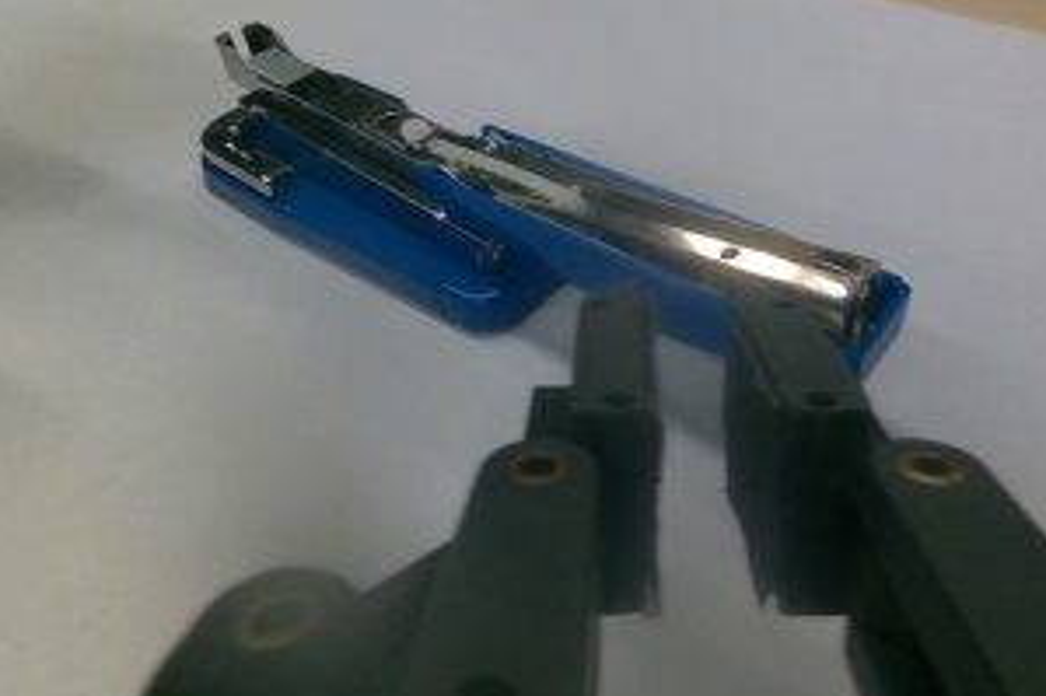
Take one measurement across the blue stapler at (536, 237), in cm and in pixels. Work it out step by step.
Physical span: about 4.4 cm
Opposite edges: (502, 328), (569, 155)
Span in the image = sqrt((569 - 502)^2 + (328 - 155)^2) = 186 px
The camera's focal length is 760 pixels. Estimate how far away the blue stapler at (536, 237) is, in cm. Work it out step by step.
Depth = focal length * physical span / span in the image = 760 * 4.4 / 186 = 18.0 cm
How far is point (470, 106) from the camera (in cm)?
26.7
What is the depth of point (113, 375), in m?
0.184
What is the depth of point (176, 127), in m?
0.270
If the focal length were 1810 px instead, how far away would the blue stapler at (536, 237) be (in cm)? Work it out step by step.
Depth = focal length * physical span / span in the image = 1810 * 4.4 / 186 = 42.8 cm
